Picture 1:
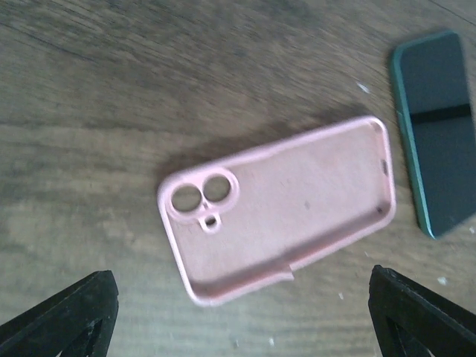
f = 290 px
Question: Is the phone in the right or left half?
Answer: Right

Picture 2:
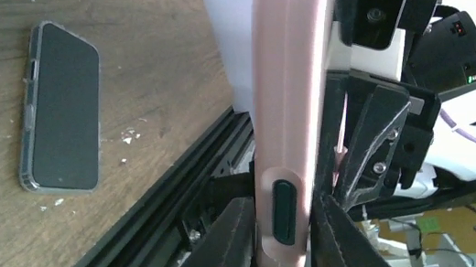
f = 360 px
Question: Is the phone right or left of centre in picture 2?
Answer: Left

